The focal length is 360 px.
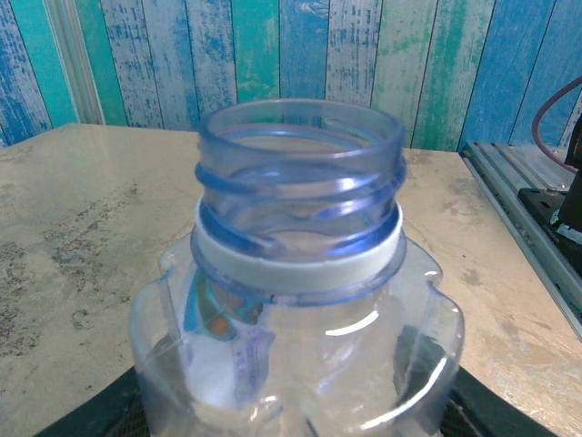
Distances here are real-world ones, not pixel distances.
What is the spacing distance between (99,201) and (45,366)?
22.8cm

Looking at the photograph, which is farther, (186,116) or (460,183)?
(186,116)

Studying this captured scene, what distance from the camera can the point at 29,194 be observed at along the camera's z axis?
1.372 feet

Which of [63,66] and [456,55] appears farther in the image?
[63,66]

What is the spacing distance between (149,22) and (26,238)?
0.463 meters

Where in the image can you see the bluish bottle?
(300, 228)

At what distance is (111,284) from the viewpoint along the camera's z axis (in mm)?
286

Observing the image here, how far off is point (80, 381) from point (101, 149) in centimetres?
43.2

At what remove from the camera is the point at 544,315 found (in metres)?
0.267

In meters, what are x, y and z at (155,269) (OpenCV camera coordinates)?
(-0.118, 0.043, 0.305)

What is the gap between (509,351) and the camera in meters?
0.238

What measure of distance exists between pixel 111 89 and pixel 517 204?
2.397ft

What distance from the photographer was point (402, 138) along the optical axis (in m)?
0.593

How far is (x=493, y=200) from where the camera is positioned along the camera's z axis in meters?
0.436

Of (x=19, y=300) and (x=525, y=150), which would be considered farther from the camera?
(x=525, y=150)

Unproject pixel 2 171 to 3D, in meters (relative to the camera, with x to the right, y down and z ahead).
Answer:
(-0.392, -0.064, 0.474)

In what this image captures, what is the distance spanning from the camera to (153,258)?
31.7cm

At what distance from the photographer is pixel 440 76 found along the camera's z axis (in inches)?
22.73
